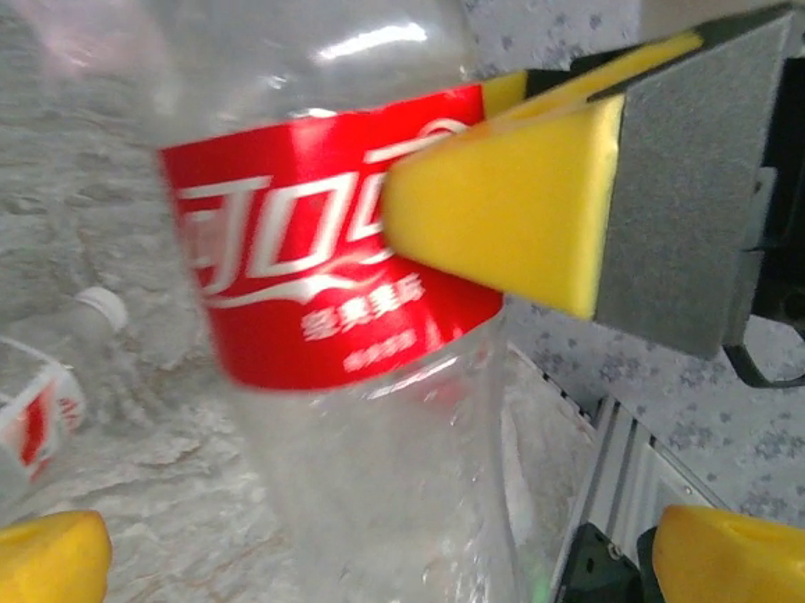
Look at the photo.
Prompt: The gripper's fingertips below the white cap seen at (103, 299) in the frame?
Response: Yes.

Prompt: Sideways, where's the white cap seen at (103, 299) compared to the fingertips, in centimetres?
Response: 16.7 cm left, approximately.

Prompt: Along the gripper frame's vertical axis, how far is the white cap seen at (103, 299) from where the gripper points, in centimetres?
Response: It's 5.2 cm down.

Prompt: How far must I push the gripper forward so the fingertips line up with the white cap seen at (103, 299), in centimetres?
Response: 23.7 cm.

